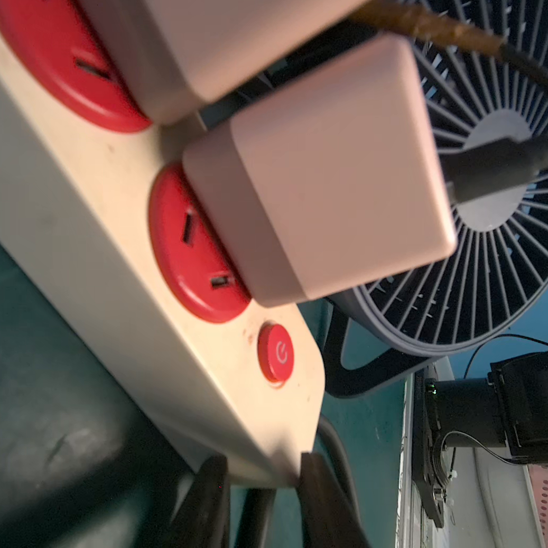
1. Can you tell me the distance from the gripper's fingers to the white power strip? [cm]
7.9 cm
